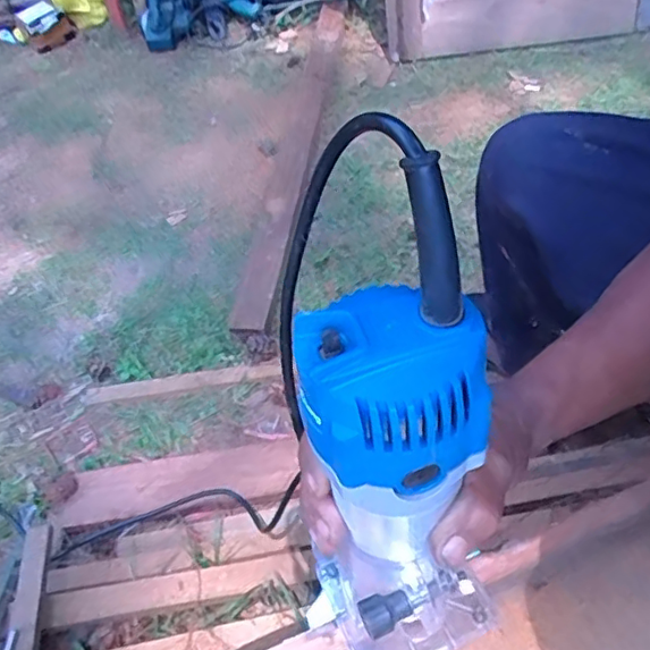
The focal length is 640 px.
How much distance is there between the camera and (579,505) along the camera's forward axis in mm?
437

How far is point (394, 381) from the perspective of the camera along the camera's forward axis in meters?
0.234

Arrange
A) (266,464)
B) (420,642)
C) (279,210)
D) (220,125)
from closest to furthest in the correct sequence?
1. (420,642)
2. (266,464)
3. (279,210)
4. (220,125)

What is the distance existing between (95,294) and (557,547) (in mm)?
979

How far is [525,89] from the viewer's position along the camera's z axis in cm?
141.6

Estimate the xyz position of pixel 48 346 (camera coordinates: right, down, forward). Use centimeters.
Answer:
(-47.3, 3.7, 110.4)

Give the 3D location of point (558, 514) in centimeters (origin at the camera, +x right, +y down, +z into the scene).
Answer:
(16.0, 13.0, 43.5)

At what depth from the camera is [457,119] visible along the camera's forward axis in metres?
1.429

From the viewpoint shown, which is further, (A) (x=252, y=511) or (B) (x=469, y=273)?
(B) (x=469, y=273)

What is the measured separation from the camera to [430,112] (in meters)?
1.480

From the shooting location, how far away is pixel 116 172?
1.430m

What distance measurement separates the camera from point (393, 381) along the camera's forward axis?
0.768 ft

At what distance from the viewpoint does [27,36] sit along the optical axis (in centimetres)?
185.0

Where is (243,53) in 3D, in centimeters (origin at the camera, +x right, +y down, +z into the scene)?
(-22.2, -73.9, 173.8)

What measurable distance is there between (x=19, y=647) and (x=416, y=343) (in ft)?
2.111

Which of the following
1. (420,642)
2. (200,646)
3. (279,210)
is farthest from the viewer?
(279,210)

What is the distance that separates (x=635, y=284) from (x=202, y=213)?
101.2 centimetres

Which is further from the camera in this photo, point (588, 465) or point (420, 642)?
point (588, 465)

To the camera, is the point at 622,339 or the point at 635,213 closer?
the point at 622,339

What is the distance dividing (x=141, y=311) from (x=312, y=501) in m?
0.879

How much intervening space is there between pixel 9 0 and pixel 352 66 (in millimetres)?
1189

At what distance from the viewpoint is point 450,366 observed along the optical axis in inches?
9.33

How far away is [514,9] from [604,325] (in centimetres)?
131.1
